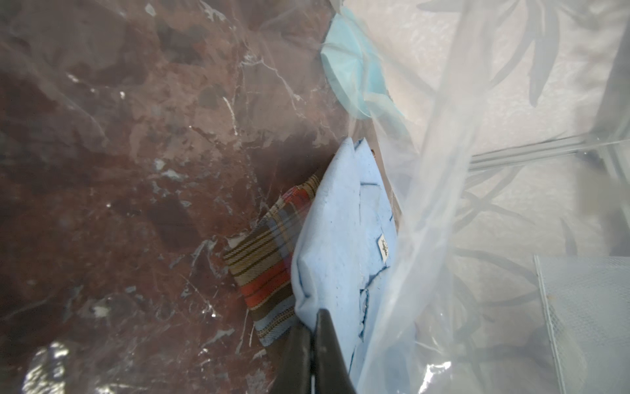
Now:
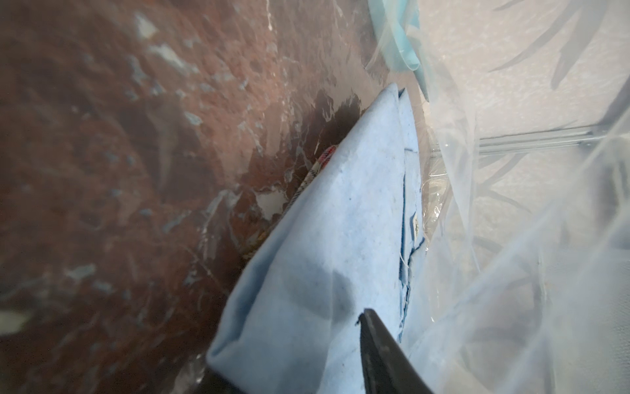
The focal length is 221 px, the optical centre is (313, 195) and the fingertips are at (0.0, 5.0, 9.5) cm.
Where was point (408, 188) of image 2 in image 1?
[365, 214]
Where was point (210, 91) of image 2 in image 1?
[195, 185]
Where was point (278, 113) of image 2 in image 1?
[243, 184]
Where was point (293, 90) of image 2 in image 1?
[255, 166]
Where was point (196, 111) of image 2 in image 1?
[187, 199]
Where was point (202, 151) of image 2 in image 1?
[190, 220]
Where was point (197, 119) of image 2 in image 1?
[187, 203]
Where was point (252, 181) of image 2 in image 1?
[224, 232]
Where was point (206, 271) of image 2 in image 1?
[194, 288]
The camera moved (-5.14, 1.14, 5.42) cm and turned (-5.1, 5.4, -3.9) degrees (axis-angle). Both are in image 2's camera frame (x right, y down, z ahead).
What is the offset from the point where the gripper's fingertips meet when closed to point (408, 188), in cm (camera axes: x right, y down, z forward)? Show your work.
In image 1: (365, 214)
Lens distortion: small
Without the rotation = (365, 214) rotated by (5.1, -5.4, 3.9) degrees = (343, 197)
Parallax in x = 343 - 408 = -65 px
Pixels from centre = 343 - 313 = 30 px
Depth = (focal length · move right - pixels from centre · move ahead) / parallax = (221 · (-5.14) - 30 · 5.42) / (-65) = (-1135.94 - 162.6) / (-65) = -1298.54 / (-65) = 20.0 cm
Right of the camera = (x - centre x) · depth / focal length = (408 - 313) · 20.0 / 221 = 8.6 cm
Down from the camera = (y - centre y) · depth / focal length = (188 - 195) · 20.0 / 221 = -0.6 cm
From the fingertips = (right, down, depth) - fingertips = (8.6, -0.6, 20.0) - (0.0, 5.0, 9.5) = (8.6, -5.6, 10.5) cm
Between the fingers? no
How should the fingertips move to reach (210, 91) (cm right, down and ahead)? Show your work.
In image 1: (195, 185)
Lens distortion: small, but non-square pixels can throw off triangulation
Depth ≈ 8.1 cm
Right of the camera ≈ -3.8 cm
Down from the camera ≈ -3.6 cm
From the fingertips = (right, down, depth) - fingertips = (-3.8, -3.6, 8.1) - (0.0, 5.0, 9.5) = (-3.8, -8.6, -1.4) cm
Between the fingers? no
